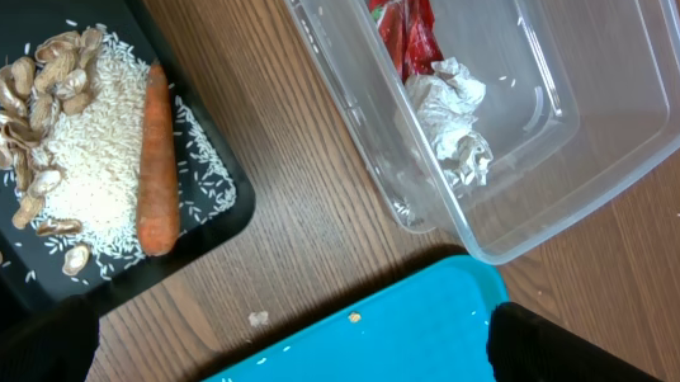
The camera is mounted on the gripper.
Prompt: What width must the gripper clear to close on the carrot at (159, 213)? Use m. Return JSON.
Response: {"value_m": 0.021}

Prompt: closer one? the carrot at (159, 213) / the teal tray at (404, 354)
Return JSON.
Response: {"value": "carrot"}

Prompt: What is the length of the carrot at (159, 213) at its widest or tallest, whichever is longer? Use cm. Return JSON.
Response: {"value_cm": 12.4}

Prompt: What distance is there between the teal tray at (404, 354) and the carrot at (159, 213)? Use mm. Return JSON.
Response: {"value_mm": 240}

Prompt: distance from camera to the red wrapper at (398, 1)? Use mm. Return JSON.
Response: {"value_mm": 290}

